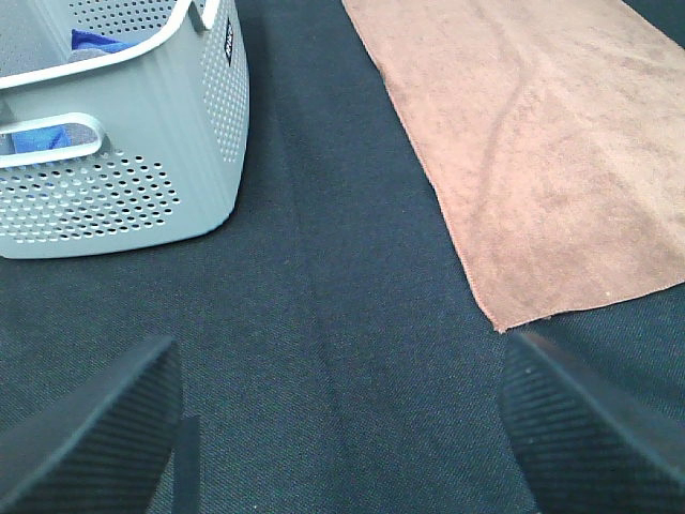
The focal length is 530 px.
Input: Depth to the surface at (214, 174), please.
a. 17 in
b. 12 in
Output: a
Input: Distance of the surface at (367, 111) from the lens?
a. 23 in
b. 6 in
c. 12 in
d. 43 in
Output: a
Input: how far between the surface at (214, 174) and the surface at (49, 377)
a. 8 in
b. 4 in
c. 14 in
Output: a
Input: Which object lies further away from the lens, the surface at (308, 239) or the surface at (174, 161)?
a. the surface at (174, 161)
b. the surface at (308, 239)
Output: b
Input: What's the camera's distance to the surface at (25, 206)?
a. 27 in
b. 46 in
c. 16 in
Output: c
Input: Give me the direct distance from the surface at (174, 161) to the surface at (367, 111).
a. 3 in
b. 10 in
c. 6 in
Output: b
